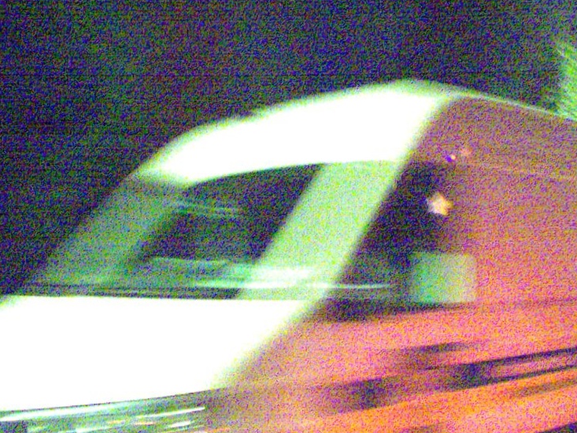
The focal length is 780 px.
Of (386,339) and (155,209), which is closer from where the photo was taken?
(386,339)

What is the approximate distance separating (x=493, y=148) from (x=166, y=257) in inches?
73.0

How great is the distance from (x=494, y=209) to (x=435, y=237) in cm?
35

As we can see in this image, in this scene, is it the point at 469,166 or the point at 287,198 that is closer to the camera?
the point at 287,198

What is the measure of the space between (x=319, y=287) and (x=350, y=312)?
0.68 feet

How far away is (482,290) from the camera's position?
162 inches

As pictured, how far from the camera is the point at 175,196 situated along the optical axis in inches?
189

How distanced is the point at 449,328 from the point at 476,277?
0.37m

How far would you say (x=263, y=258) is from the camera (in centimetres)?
355

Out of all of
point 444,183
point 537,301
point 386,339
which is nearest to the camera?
point 386,339

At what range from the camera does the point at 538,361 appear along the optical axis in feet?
14.5

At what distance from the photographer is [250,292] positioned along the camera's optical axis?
3.09 m

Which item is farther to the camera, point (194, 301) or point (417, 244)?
point (417, 244)

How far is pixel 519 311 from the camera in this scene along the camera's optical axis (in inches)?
170

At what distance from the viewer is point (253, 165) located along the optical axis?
13.4 ft

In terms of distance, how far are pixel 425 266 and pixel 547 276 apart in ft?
2.92

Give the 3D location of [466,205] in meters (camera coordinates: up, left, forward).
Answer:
(0.05, -0.90, 4.14)

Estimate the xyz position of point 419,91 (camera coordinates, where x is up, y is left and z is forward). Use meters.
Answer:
(0.60, -0.65, 4.11)

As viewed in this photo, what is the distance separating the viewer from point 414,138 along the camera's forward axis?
3.91m

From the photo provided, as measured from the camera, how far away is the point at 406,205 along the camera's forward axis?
4385 mm

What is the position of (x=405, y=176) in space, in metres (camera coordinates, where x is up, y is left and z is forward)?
(0.18, -0.57, 4.00)

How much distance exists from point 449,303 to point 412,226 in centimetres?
66

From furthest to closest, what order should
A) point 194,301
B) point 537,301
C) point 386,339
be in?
point 537,301 → point 386,339 → point 194,301
